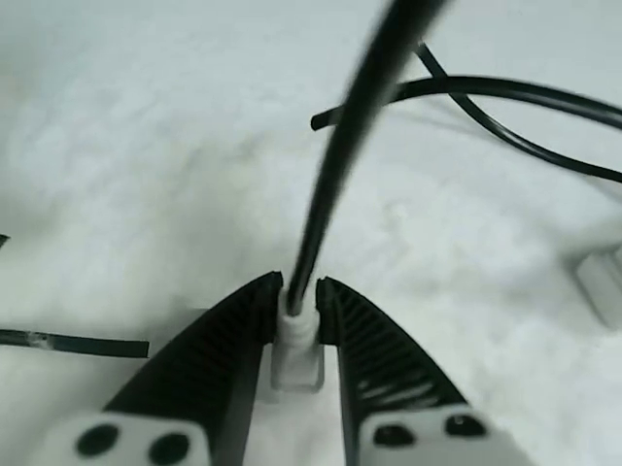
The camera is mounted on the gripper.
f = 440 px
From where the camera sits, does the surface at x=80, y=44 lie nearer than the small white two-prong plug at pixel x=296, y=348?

no

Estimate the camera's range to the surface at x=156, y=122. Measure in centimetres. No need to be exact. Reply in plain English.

Maybe 19cm.

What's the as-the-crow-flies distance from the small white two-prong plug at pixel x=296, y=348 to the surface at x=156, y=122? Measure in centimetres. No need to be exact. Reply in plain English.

About 12cm.

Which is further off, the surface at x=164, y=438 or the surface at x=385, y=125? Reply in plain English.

Looks like the surface at x=385, y=125.

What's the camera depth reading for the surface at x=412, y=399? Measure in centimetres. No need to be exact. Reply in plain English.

It's 9cm away.

